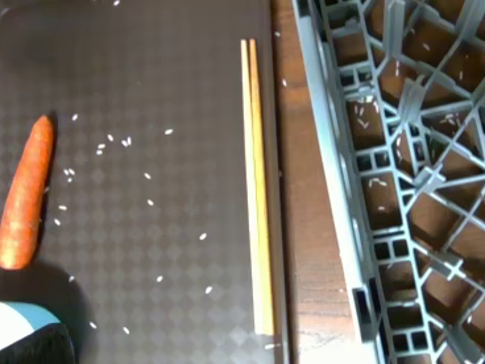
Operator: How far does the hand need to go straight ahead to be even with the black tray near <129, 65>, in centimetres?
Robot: About 32.2 cm.
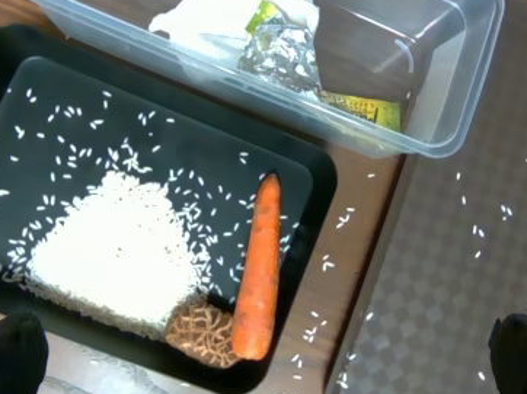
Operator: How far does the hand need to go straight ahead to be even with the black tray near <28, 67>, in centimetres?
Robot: About 29.1 cm.
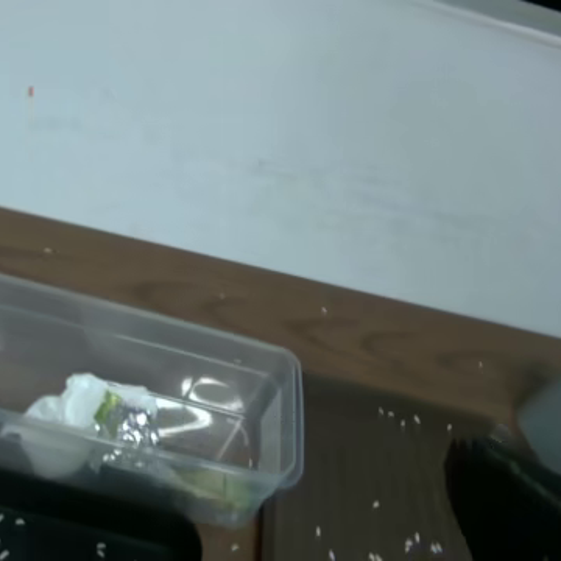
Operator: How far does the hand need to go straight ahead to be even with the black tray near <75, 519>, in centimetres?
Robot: About 19.4 cm.
